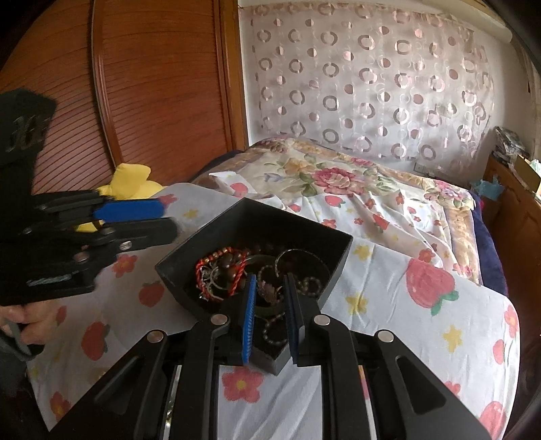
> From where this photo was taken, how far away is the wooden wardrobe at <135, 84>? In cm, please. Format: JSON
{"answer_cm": 54.6}
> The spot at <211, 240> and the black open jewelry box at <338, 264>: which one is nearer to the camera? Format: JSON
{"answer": "black open jewelry box at <338, 264>"}
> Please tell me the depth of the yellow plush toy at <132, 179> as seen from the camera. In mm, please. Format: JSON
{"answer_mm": 520}
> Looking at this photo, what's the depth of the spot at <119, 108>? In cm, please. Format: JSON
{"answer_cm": 53.7}
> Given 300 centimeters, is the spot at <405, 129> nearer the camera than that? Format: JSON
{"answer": true}
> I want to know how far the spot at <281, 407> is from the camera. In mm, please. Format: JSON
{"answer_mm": 115}
